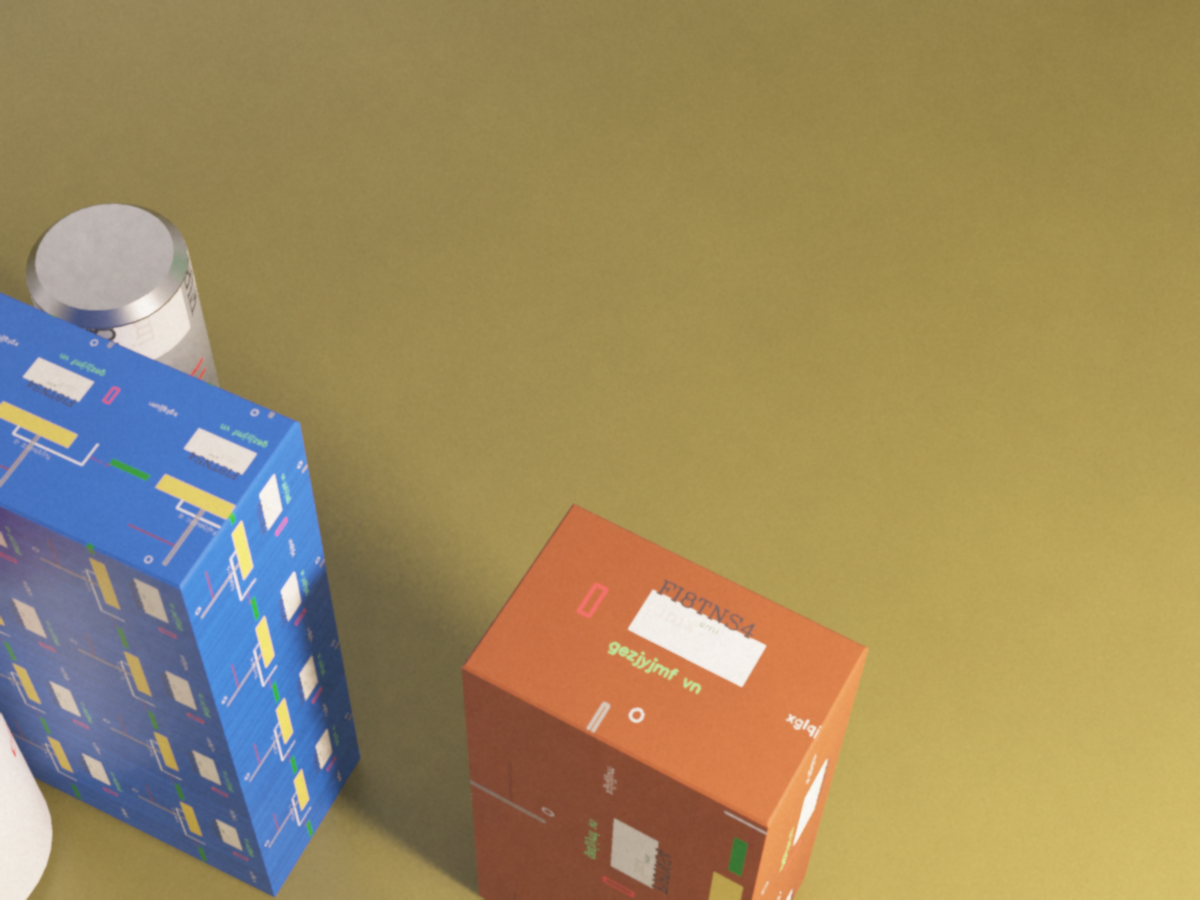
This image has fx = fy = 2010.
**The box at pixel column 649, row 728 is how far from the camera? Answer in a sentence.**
The camera is 0.535m from the box at pixel column 649, row 728.

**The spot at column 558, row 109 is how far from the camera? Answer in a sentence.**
The camera is 0.885m from the spot at column 558, row 109.

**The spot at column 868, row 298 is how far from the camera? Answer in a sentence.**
The camera is 0.830m from the spot at column 868, row 298.

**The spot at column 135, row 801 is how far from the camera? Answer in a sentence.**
The camera is 0.669m from the spot at column 135, row 801.

